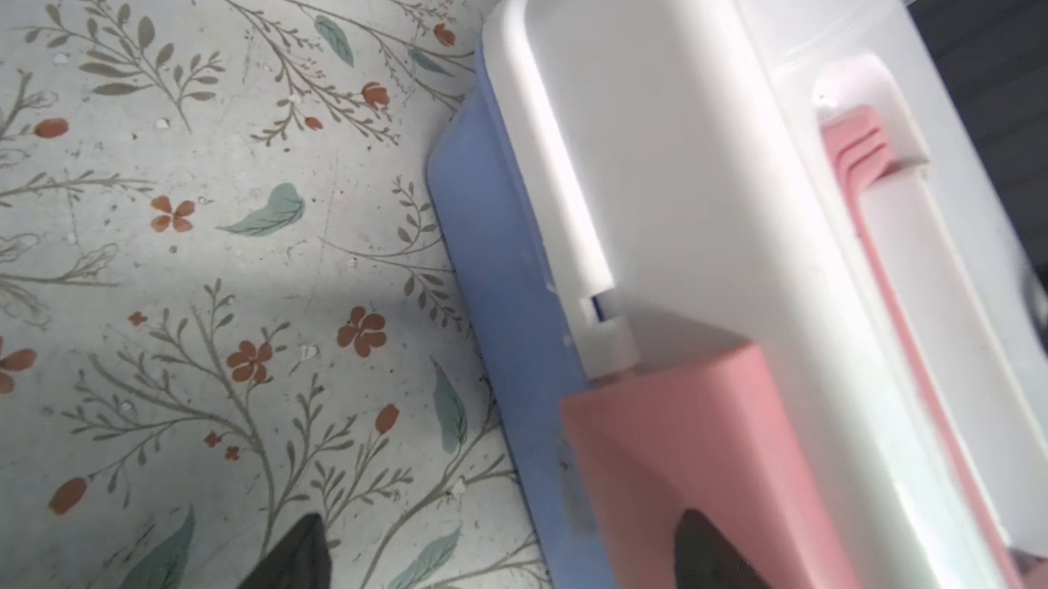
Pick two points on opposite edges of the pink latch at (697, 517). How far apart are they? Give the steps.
Physical span ≈ 5.1 cm
Edges: (607, 549), (813, 478)
Span in the image = √((813 - 607)² + (549 - 478)²) = 218 px
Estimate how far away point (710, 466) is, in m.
0.099
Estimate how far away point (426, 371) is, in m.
0.179
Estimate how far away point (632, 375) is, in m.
0.121
